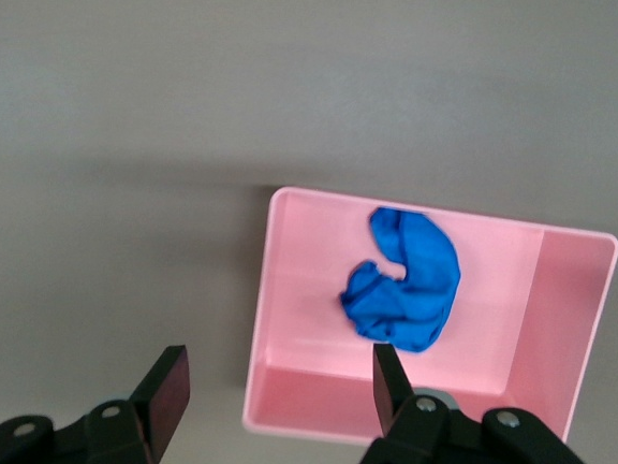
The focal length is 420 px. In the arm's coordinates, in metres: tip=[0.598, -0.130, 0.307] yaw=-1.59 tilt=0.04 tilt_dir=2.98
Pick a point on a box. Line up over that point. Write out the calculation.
Box: pixel (513, 345)
Where the gripper would land: (296, 219)
Offset right in the picture ≈ 0.262 m
Offset up in the picture ≈ -0.163 m
Picture right, in the arm's axes = (cos(yaw), sin(yaw)) = (cos(-1.59), sin(-1.59)) = (-0.019, -1.000)
Picture up, in the arm's axes = (-sin(yaw), cos(yaw)) = (1.000, -0.019)
Move = offset right * picture right + offset up * picture up = 0.262 * (-0.019, -1.000) + (-0.163) * (1.000, -0.019) = (-0.168, -0.259) m
New position = tip + move = (0.598, -0.130) + (-0.168, -0.259) = (0.430, -0.389) m
Length of the move = sqrt((-0.168)^2 + (-0.259)^2) = 0.309 m
Already lined up (within 0.02 m)? 0.309 >= 0.02, so no
